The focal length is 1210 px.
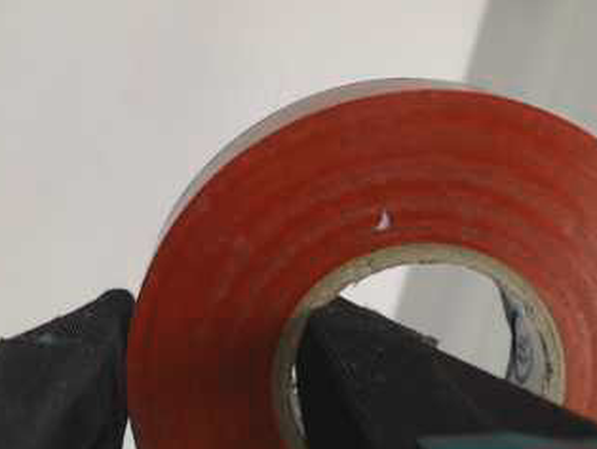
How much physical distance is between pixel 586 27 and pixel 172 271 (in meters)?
0.232

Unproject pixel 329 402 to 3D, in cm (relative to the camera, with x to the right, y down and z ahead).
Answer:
(0.3, 1.9, 13.2)

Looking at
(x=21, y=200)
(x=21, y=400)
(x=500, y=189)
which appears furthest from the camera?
(x=21, y=200)

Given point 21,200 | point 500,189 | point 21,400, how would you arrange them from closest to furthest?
point 21,400
point 500,189
point 21,200

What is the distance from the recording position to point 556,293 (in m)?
0.147

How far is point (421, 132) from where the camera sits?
144 mm

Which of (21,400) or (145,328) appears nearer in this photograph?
(21,400)

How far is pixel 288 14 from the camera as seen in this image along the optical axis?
358 mm

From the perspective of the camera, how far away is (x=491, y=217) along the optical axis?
0.146 meters

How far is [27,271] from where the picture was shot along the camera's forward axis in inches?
13.78

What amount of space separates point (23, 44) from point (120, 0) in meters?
0.031

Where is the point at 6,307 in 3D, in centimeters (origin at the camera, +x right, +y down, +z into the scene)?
(-8.6, 2.4, 34.9)

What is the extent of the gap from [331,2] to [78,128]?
3.26 inches

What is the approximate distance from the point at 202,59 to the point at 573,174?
223 mm

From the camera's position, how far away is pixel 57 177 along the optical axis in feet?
1.152

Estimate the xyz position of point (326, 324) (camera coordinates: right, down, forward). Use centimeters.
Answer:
(0.3, 1.2, 14.7)

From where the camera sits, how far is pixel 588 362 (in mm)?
147

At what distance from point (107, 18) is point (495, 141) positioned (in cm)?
22.9

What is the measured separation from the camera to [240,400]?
0.491 feet

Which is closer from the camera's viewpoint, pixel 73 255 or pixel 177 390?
pixel 177 390

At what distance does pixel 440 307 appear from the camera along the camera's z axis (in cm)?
36.1

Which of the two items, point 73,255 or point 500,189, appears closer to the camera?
point 500,189
